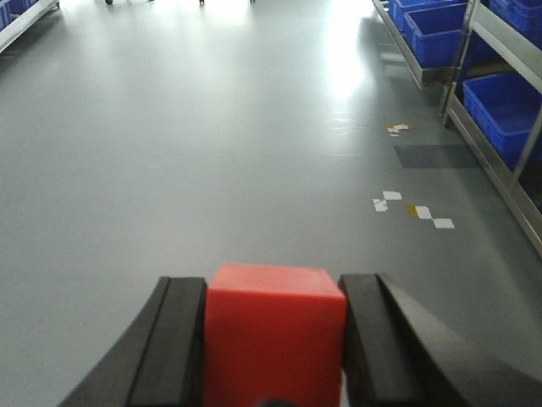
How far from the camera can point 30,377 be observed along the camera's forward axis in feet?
3.711

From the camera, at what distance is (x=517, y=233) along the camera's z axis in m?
1.502

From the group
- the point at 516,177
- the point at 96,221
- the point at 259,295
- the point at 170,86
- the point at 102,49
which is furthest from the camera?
the point at 102,49

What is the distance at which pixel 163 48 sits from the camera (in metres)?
2.940

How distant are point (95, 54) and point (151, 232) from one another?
1.860 m

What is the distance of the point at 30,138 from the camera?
2.059m

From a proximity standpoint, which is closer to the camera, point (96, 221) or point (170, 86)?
point (96, 221)

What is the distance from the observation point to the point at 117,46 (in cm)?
298.1

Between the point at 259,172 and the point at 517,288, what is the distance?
1.030 meters

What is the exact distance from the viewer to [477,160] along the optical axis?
1.848 m

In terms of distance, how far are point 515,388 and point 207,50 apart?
3.037 m

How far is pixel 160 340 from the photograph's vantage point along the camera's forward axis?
89mm

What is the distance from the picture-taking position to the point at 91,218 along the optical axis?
5.292 ft

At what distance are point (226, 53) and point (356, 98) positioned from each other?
3.384 ft

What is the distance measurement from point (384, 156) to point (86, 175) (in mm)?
1312

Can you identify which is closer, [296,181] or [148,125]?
[296,181]

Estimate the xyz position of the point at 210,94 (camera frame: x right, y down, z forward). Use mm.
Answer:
(-349, -539, 2399)

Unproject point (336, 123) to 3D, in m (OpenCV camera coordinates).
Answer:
(0.330, -0.331, 2.122)

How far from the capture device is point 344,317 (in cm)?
9.9

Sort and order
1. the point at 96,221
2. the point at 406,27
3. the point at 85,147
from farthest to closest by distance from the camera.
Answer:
1. the point at 406,27
2. the point at 85,147
3. the point at 96,221

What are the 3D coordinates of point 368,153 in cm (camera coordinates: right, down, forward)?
(44.3, -15.8, 190.6)

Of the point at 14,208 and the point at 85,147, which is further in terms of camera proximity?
the point at 85,147

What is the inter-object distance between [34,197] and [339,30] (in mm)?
2374
